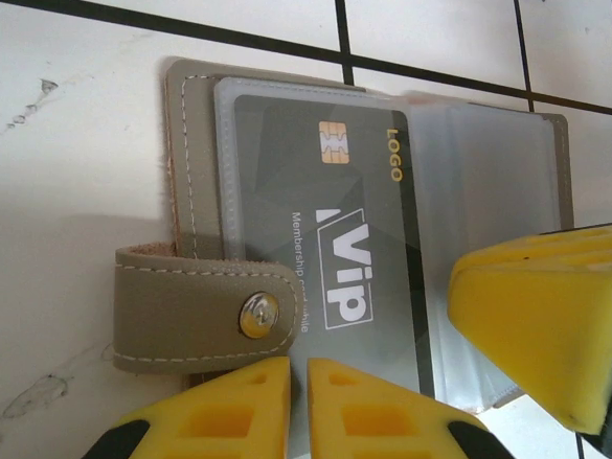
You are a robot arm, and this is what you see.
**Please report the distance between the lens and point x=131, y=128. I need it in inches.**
It's about 3.5 inches away.

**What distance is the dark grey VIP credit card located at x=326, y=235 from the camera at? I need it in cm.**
Maybe 10.4 centimetres.

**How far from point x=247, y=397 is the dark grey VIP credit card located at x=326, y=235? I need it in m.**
That's roughly 0.045 metres.

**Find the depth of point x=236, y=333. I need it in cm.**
That's 8.1 centimetres.

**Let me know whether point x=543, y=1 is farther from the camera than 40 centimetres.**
Nope

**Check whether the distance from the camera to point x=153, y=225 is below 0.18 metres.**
Yep

